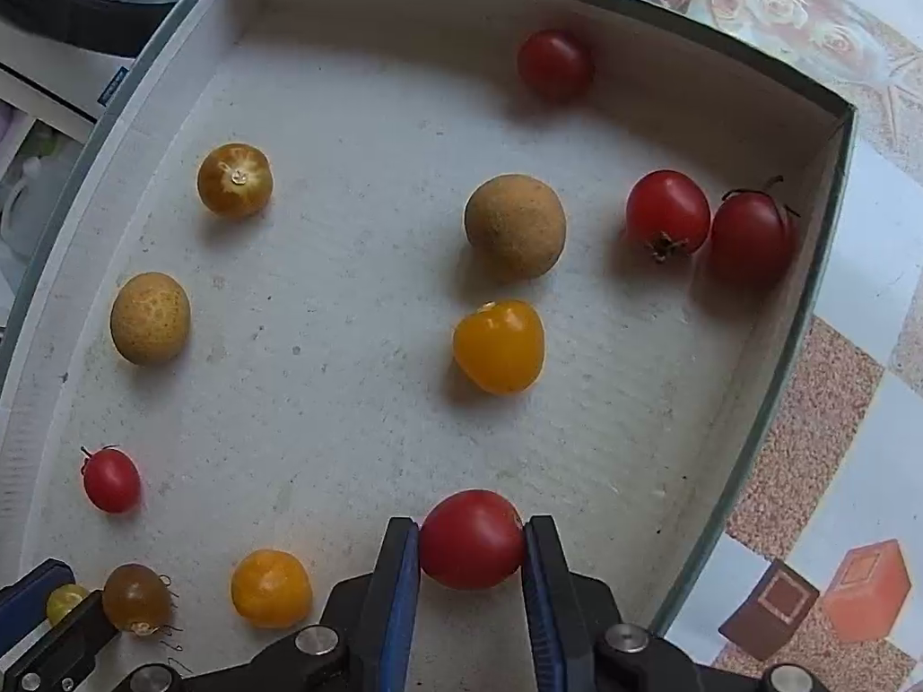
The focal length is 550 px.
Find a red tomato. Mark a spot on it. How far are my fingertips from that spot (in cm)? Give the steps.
Where the fingertips would meet: pixel (471, 549), depth ≈ 12.9 cm
Red tomato: pixel (473, 543), depth ≈ 11.5 cm
Forward = object depth - fingertip depth = 11.5 - 12.9 = -1.4 cm
Right of the fingertips ≈ 0.0 cm
Down from the fingertips ≈ -0.5 cm
Total distance = √(forward² + right² + down²) = √((-1.4)² + 0.0² + (-0.5)²) = 1.5 cm
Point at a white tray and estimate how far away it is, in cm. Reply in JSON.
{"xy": [313, 410], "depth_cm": 14.7}
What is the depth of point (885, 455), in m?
0.12
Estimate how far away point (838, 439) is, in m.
0.12
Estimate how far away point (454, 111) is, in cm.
14.7
